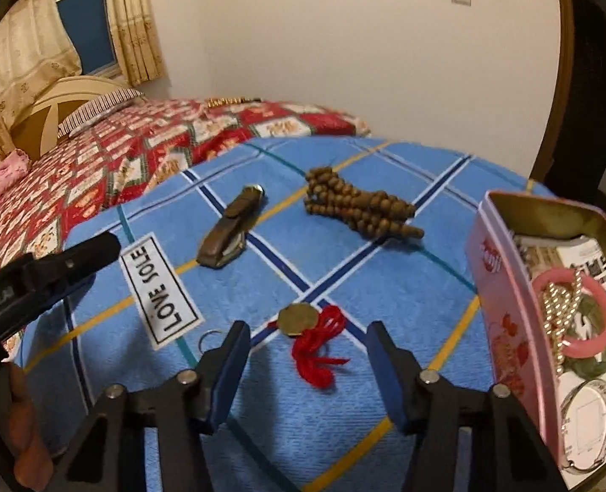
Question: At which pixel can you see a pink tin box, and how far away, in mm?
Answer: (502, 310), 106 mm

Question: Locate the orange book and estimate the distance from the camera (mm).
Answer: No orange book in view.

Question: Quick check: how far is the surface at (381, 257) from the surface at (373, 143)?
Answer: About 156 mm.

Question: Find the brass coin pendant. Give the pixel, then the depth in mm.
Answer: (297, 318), 138 mm

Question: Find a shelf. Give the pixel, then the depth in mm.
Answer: Not in this picture.

